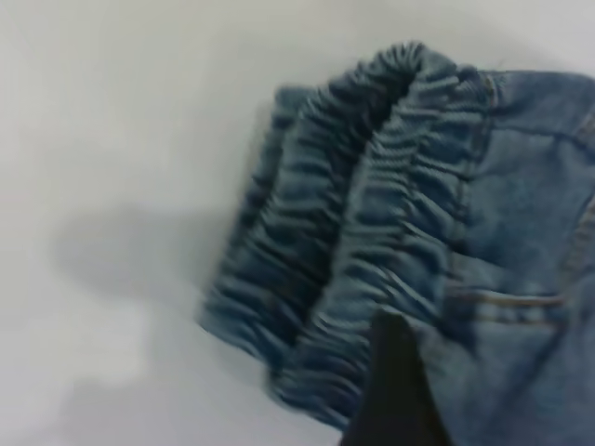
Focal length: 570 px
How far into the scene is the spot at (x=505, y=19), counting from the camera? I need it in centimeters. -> 26.9 cm
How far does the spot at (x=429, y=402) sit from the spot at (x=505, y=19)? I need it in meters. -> 0.229 m
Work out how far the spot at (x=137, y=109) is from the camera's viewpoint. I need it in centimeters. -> 22.4 cm
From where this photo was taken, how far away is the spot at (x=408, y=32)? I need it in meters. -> 0.256 m
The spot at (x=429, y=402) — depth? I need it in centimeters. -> 9.3 cm
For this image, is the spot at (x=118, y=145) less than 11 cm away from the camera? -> no
